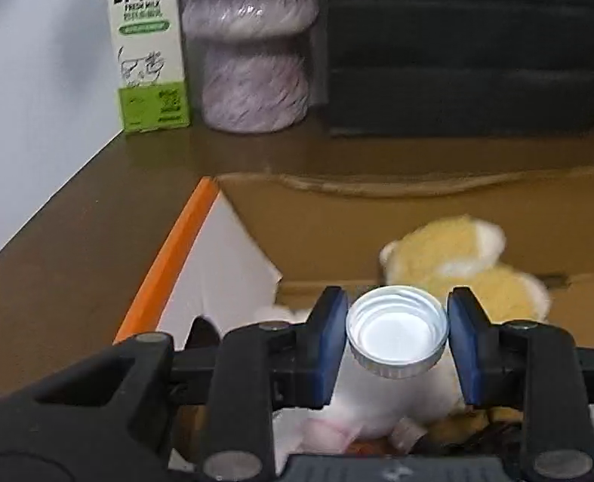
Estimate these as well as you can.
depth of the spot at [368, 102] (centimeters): 50
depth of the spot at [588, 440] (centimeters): 6
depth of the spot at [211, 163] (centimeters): 49
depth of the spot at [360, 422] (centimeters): 19
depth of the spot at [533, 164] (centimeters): 44
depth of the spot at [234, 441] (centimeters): 7
